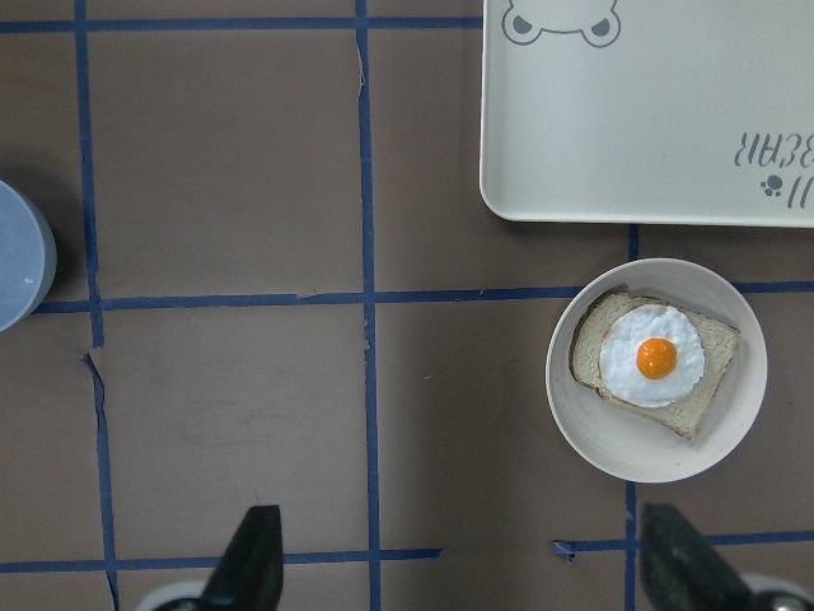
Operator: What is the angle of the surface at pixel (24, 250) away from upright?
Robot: 75 deg
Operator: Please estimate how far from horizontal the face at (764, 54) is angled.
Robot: 0 deg
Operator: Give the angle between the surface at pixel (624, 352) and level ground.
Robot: 11 deg
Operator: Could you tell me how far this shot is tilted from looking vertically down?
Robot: 4 deg
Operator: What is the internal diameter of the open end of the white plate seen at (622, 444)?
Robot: 18.9cm
